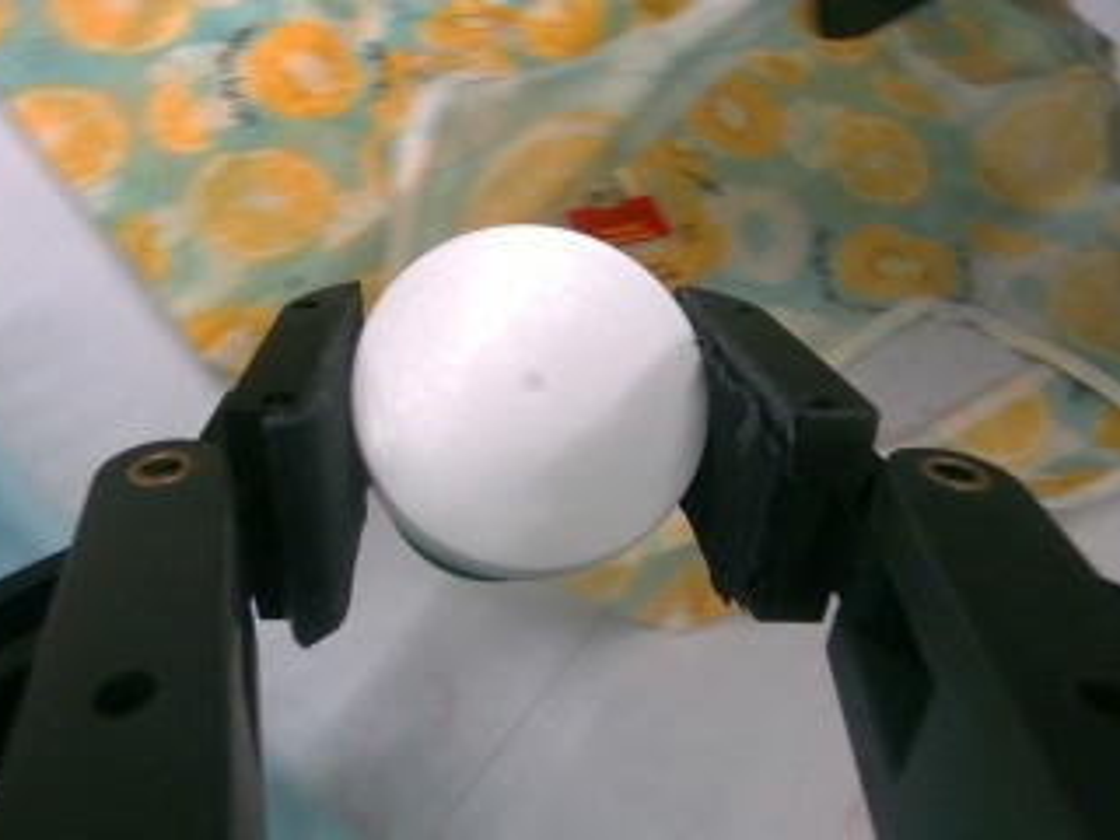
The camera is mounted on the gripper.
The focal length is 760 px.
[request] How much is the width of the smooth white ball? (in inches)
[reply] Approximately 1.8 inches.
